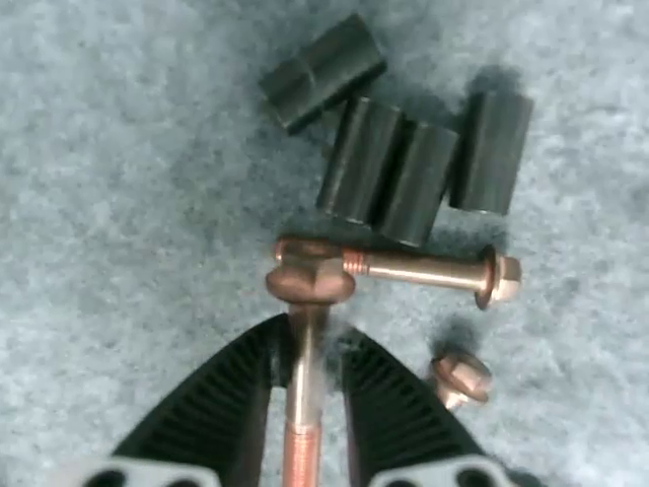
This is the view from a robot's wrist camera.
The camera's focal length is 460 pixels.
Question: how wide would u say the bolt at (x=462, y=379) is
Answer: 1.7 centimetres

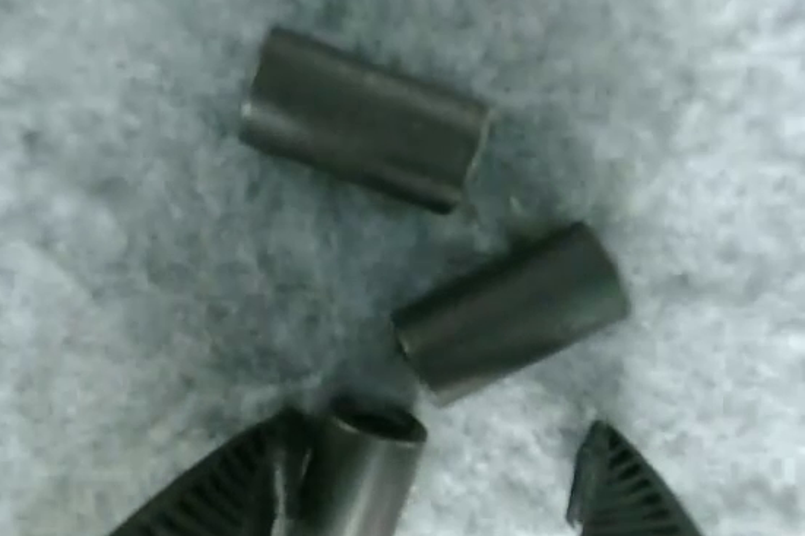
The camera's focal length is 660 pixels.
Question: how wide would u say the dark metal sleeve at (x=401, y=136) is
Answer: 1.5 centimetres

